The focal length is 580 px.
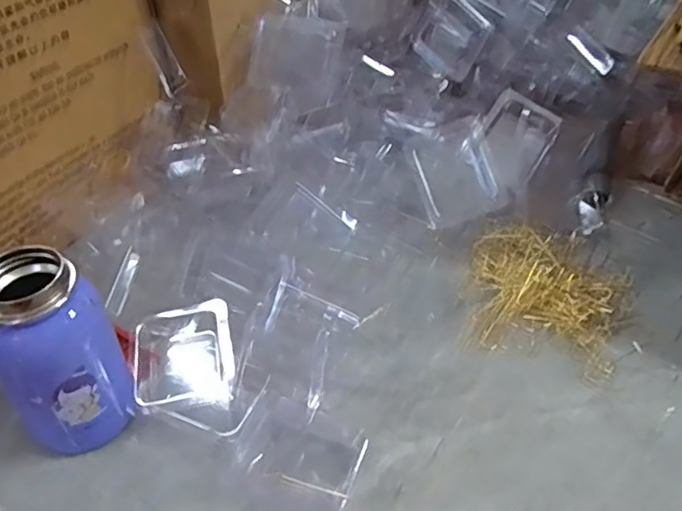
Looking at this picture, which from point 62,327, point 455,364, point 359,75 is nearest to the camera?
point 62,327

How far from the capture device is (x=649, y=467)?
1.307 feet

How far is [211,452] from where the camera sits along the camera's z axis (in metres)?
0.397

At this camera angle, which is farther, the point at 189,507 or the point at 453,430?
the point at 453,430

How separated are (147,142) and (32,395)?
33.5 centimetres

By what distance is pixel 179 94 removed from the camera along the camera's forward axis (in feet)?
2.056

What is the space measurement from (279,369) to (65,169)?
30.0cm

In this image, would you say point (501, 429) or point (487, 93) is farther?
point (487, 93)

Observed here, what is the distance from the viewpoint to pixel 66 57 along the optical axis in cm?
51.4

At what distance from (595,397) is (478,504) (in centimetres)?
12.8

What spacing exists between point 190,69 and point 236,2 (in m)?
0.085

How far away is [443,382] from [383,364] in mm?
48

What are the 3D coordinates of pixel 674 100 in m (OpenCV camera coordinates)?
(0.364, -0.171, 0.663)

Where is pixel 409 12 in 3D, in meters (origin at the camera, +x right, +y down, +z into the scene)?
(0.075, -0.271, 0.651)

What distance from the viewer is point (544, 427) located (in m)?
0.420

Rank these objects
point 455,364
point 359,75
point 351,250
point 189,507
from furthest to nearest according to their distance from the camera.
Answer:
1. point 359,75
2. point 351,250
3. point 455,364
4. point 189,507

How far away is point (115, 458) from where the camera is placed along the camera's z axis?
15.73 inches

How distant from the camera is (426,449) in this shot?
1.329 ft

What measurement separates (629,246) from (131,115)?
1.697 ft

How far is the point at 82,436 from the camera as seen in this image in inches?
15.18

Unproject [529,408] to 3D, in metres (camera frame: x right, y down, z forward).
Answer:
(0.137, 0.111, 0.433)

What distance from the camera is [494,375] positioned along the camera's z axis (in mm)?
454

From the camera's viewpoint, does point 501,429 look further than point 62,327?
Yes
